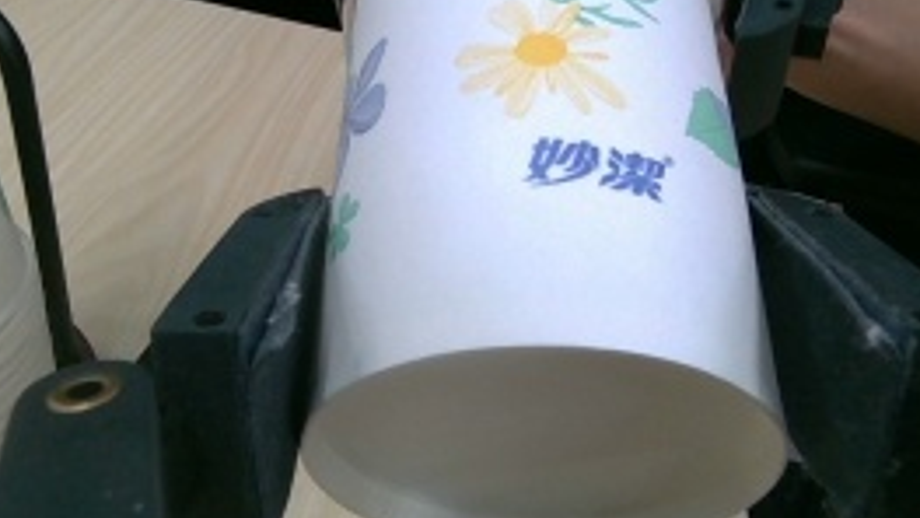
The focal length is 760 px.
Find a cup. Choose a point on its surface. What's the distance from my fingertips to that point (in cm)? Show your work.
Where the fingertips would meet: at (527, 246), depth ≈ 11.4 cm
Cup: at (543, 211), depth ≈ 6.7 cm
Ahead = object depth − fingertip depth = 6.7 − 11.4 = -4.7 cm
Right of the fingertips ≈ -0.2 cm
Down from the fingertips ≈ -0.6 cm
Straight-line distance = √(ahead² + right² + down²) = √((-4.7)² + (-0.2)² + (-0.6)²) = 4.7 cm
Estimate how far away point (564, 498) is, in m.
0.086
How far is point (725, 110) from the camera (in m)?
0.087
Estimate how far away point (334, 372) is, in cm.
7.2
